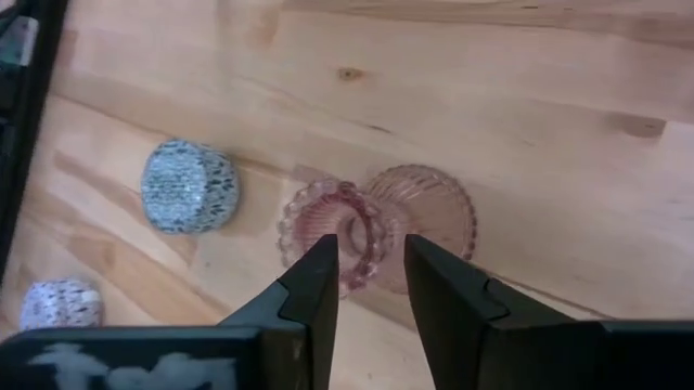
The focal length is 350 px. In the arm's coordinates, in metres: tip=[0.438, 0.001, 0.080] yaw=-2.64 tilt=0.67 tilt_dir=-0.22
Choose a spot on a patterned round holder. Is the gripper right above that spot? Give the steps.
Patterned round holder: pixel (61, 301)
Where the gripper would land: (449, 238)
Gap right in the picture: about -0.299 m
Gap up in the picture: about -0.061 m
Picture right, in the arm's axes = (cos(yaw), sin(yaw)) = (cos(-2.64), sin(-2.64)) = (-0.877, -0.481)
Picture up, in the arm's axes = (-sin(yaw), cos(yaw)) = (0.481, -0.877)
Move = gap right * picture right + gap up * picture up = -0.299 * (-0.877, -0.481) + (-0.061) * (0.481, -0.877) = (0.233, 0.197) m
Target = tip + move = (0.438, 0.001) + (0.233, 0.197) = (0.671, 0.198) m
Distance to move = sqrt(0.233^2 + 0.197^2) = 0.305 m
Lined up (within 0.02 m)? 0.305 >= 0.02, so no
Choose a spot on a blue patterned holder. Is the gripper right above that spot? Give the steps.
Blue patterned holder: pixel (189, 185)
Where the gripper would land: (449, 238)
Gap right in the picture: about -0.143 m
Gap up in the picture: about 0.028 m
Picture right, in the arm's axes = (cos(yaw), sin(yaw)) = (cos(-2.64), sin(-2.64)) = (-0.877, -0.481)
Picture up, in the arm's axes = (-sin(yaw), cos(yaw)) = (0.481, -0.877)
Move = gap right * picture right + gap up * picture up = -0.143 * (-0.877, -0.481) + 0.028 * (0.481, -0.877) = (0.139, 0.044) m
Target = tip + move = (0.438, 0.001) + (0.139, 0.044) = (0.577, 0.045) m
Distance to move = sqrt(0.139^2 + 0.044^2) = 0.146 m
Lined up (within 0.02 m)? 0.146 >= 0.02, so no
